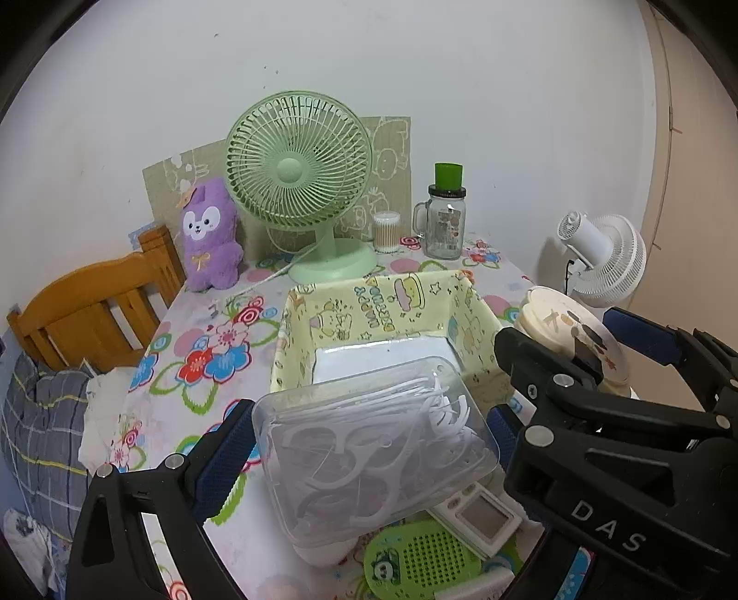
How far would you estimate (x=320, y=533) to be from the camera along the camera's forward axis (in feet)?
0.27

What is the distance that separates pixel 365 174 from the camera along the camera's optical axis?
0.36 m

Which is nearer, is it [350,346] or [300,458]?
[300,458]

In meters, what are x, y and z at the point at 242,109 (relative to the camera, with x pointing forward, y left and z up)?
(0.404, 0.258, 0.425)

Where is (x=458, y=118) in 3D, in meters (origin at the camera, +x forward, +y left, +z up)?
(0.500, -0.196, 0.463)

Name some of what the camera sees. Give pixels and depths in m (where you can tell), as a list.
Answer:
- wooden chair (92, 309)
- yellow cartoon-print fabric bin (383, 319): 0.338 m
- green fan (300, 176): 0.332 m
- glass jar (445, 222)
- cotton swab tub (386, 231): 0.557 m
- purple plush (208, 240): 0.462 m

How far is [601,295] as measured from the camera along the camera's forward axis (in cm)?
57.7

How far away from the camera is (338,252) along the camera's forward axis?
1.787 feet

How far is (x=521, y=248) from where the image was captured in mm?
753

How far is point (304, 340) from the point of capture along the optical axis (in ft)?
1.00

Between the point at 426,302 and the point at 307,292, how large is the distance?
0.451 feet

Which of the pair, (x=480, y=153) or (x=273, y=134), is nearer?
(x=273, y=134)

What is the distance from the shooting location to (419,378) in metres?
0.12

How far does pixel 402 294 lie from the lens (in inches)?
12.73

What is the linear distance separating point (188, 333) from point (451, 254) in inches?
20.08

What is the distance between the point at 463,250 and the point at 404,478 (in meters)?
0.57

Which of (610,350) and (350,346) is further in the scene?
(350,346)

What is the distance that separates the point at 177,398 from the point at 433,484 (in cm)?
35.5
